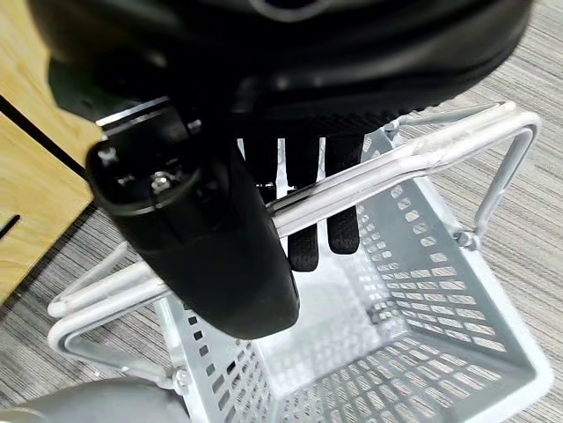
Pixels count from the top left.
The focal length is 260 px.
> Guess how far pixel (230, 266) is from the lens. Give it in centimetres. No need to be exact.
approximately 6 cm
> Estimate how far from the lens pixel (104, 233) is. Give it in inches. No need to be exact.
approximately 25 in
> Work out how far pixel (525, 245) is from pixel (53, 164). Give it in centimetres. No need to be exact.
approximately 101 cm
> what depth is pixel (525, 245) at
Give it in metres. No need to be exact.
approximately 0.64 m
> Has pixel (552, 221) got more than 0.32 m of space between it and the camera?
yes
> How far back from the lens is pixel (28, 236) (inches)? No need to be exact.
approximately 19 in
